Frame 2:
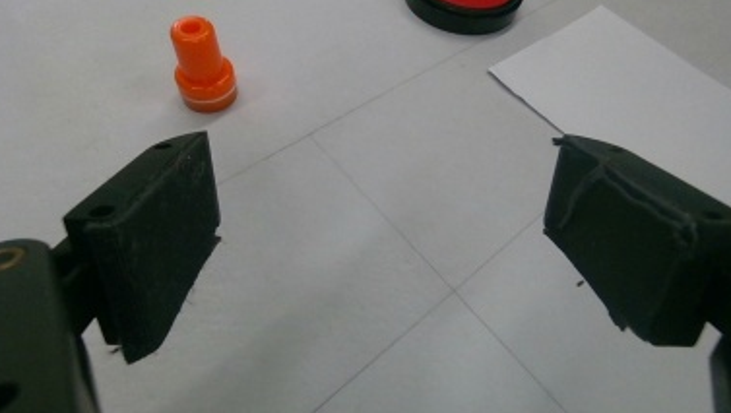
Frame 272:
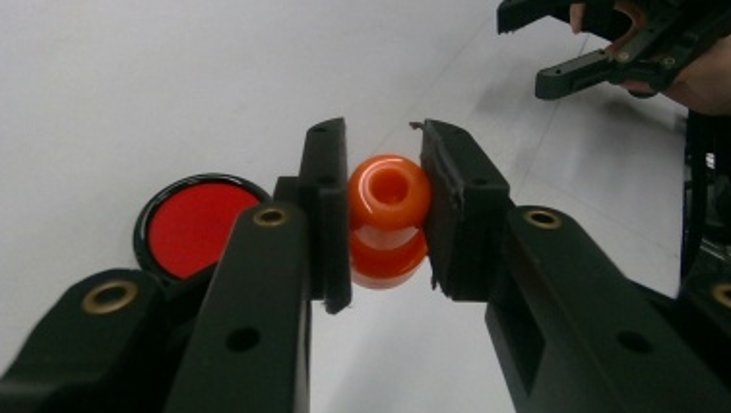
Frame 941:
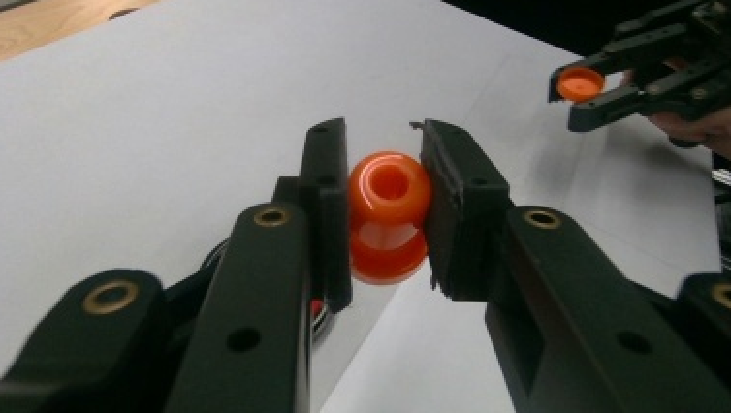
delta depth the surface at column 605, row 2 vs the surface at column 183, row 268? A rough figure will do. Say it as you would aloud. Twelve inches.
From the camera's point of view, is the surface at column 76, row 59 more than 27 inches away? No.
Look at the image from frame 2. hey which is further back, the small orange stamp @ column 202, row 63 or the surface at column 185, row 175 The small orange stamp @ column 202, row 63.
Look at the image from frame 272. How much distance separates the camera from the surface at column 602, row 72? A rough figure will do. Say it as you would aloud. Ten inches.
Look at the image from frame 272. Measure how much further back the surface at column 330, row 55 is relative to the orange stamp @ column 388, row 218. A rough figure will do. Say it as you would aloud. Nine inches.
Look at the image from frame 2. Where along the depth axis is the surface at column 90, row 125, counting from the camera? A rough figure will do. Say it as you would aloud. Seven inches.
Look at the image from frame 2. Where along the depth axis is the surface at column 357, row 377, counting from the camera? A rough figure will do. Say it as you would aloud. Five inches.
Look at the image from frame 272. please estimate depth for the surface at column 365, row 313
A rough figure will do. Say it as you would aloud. Eight inches.
